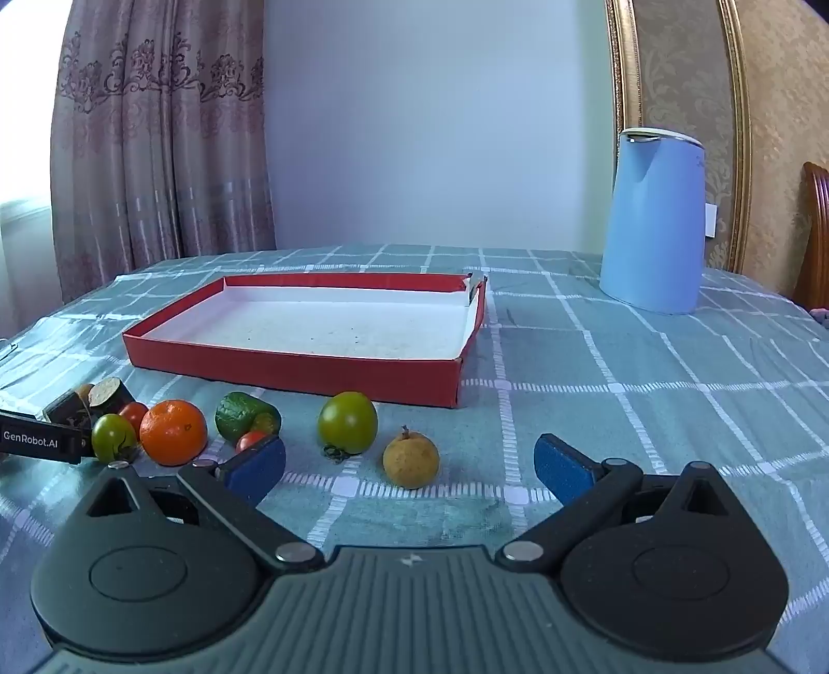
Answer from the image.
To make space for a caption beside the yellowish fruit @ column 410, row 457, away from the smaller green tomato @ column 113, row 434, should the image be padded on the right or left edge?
right

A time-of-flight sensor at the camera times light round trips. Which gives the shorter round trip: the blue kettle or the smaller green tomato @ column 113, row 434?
the smaller green tomato

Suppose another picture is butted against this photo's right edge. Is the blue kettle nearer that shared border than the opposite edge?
yes

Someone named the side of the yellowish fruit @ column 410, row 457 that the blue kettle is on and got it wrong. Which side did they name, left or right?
left

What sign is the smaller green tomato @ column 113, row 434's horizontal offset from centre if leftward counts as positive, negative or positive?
positive

